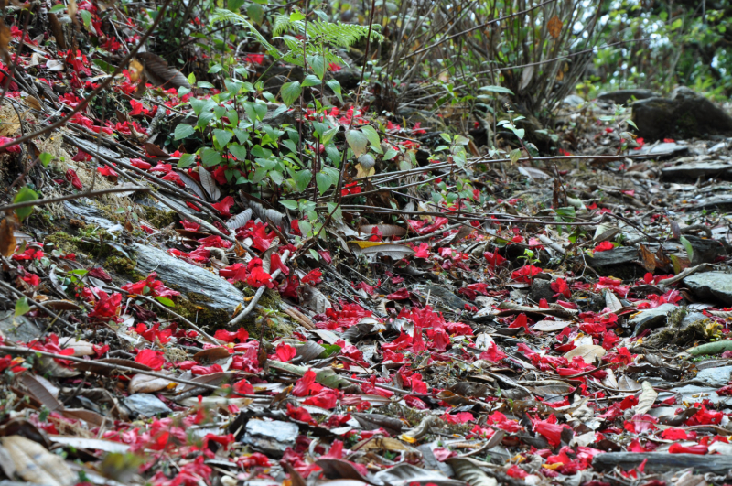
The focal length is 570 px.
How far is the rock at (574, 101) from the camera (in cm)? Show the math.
Edges: (565, 97), (582, 104)
Actual span ≈ 27.4 cm
Span in pixels = √((582 - 565)² + (104 - 97)²) = 18 px
Distance from the camera = focal length × actual span / span in pixels = 570 × 27.4 / 18 = 867.7 cm
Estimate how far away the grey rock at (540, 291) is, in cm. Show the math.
Edges: (530, 293), (554, 293)
Actual span ≈ 14.8 cm
Span in pixels = 554 - 530 = 24 px
Distance from the camera = focal length × actual span / span in pixels = 570 × 14.8 / 24 = 351.5 cm
